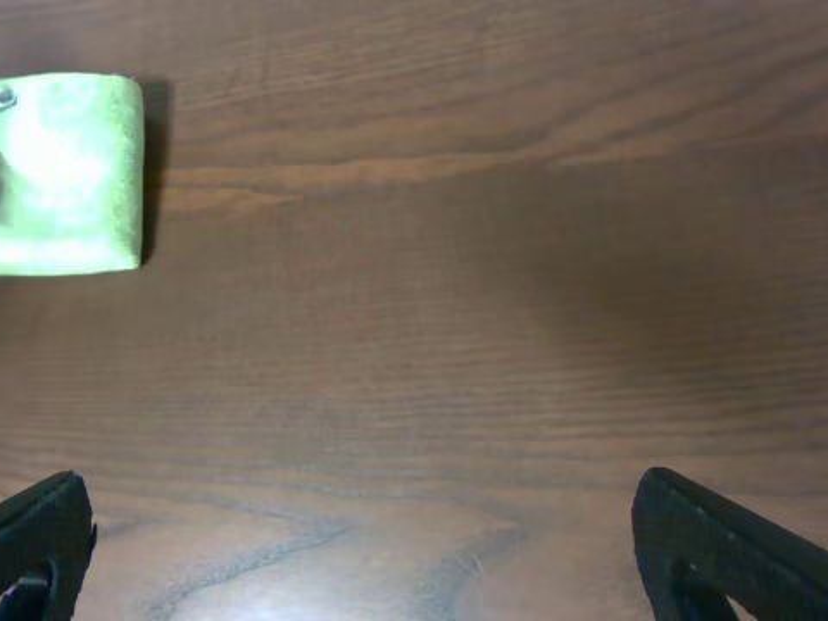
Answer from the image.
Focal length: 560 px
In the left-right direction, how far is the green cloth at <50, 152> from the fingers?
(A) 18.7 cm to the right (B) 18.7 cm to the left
(B)

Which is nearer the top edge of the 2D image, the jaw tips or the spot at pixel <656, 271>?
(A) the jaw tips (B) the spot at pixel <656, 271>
(B)

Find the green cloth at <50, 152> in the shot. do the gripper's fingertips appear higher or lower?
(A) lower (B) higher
(A)

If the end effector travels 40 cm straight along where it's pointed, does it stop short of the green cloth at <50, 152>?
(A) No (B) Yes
(A)

